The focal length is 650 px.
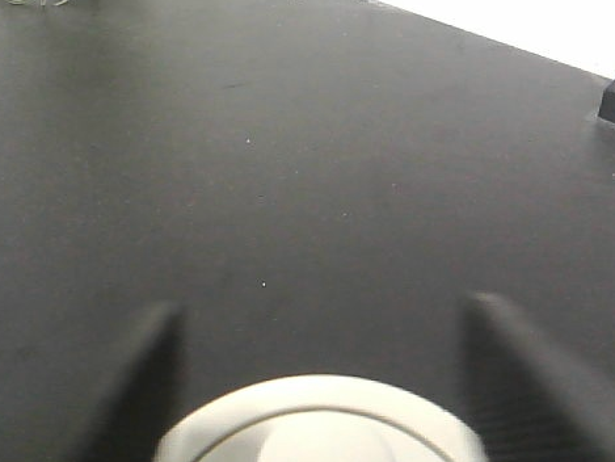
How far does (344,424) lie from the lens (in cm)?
13.0

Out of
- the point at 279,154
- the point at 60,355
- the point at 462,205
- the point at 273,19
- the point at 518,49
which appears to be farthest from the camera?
the point at 273,19

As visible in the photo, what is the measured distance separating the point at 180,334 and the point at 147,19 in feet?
1.82

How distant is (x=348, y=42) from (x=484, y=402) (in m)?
0.61

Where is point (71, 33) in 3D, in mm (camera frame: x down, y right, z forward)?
(-213, -254, 686)

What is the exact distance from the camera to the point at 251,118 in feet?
1.62

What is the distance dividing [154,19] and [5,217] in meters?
0.44

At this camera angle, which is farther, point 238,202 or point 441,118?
point 441,118

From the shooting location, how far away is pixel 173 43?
25.98 inches

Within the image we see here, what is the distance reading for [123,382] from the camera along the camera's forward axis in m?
0.09

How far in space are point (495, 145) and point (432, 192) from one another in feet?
0.30

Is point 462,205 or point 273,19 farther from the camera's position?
point 273,19

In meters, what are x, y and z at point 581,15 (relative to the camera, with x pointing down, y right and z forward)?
(-0.203, 0.258, 0.588)

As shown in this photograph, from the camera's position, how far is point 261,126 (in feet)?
1.58

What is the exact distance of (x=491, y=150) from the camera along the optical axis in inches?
17.63

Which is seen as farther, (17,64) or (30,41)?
(30,41)

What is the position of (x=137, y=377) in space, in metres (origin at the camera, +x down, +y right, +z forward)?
(0.022, -0.025, 0.097)

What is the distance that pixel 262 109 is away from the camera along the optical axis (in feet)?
1.68

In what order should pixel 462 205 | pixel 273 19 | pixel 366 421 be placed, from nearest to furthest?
pixel 366 421 → pixel 462 205 → pixel 273 19

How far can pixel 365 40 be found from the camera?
67.6cm

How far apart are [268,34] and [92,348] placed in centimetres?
49.2

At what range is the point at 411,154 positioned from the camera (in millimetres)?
443

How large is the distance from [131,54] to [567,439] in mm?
615
